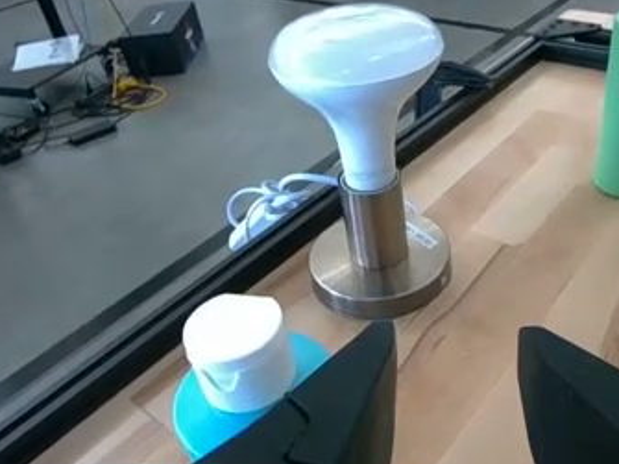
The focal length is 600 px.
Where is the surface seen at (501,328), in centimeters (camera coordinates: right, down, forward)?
(11.9, 5.9, 35.6)

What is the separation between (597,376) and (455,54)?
9.408 feet

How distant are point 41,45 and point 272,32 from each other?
1.127 meters

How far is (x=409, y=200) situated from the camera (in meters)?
0.484

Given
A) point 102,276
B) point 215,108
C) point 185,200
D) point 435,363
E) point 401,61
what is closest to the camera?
point 401,61

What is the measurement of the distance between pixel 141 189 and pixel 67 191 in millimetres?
285

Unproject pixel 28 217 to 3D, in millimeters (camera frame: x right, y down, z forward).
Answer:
(-952, -50, 2226)

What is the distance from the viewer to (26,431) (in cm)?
34.6

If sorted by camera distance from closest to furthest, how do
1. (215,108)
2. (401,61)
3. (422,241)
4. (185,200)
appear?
(401,61), (422,241), (185,200), (215,108)

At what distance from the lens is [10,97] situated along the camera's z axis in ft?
9.662

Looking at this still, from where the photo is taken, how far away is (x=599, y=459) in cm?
6.7

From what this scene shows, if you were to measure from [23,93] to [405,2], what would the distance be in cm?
200.6

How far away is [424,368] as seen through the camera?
1.127 feet

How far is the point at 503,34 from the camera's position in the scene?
2.833 m

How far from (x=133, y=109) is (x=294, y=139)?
859 millimetres

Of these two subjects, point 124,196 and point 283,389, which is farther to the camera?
point 124,196

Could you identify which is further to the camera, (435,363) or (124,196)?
(124,196)

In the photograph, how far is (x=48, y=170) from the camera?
8.127 ft

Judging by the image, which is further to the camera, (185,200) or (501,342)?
(185,200)

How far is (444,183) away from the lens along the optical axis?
0.494 meters

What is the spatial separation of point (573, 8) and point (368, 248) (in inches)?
124.63

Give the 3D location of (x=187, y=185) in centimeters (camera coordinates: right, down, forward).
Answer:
(-42.1, -16.3, 222.1)

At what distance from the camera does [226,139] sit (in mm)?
2446
